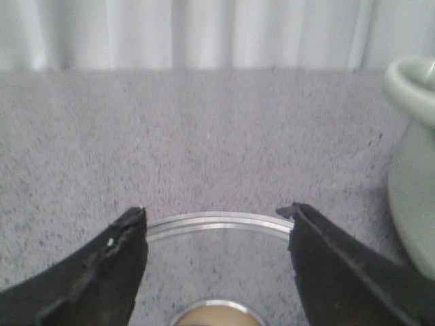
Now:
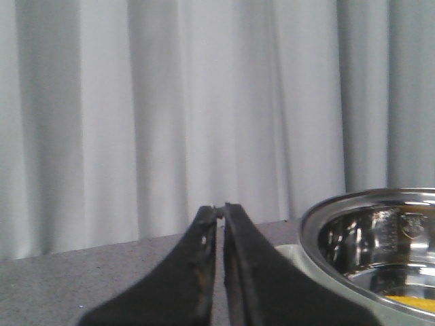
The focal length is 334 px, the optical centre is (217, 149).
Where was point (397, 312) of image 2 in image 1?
out of view
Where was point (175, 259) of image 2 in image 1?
on the gripper
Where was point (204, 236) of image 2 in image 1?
on the gripper
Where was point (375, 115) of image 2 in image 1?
out of view
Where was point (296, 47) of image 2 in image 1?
out of view
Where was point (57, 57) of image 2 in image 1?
out of view
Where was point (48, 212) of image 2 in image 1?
[64, 17]
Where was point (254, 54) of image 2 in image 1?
out of view
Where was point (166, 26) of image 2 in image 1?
out of view
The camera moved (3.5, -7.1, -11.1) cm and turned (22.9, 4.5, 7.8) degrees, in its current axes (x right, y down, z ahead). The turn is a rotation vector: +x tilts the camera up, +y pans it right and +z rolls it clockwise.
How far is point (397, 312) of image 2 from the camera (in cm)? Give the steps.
In image 1: out of view, so can't triangulate
Depth ≈ 20.0 cm
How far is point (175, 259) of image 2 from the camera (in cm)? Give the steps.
In image 1: it moves with the camera, so can't triangulate
Depth ≈ 7.8 cm
